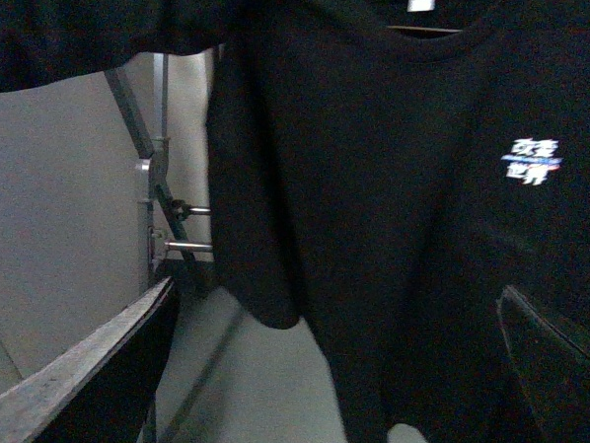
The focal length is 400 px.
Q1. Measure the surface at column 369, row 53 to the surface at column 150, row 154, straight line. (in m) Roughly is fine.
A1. I get 0.89 m.

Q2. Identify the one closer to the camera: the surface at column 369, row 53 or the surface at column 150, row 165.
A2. Going with the surface at column 369, row 53.

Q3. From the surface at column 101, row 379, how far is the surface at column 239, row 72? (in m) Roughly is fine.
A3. It comes to 0.28 m.

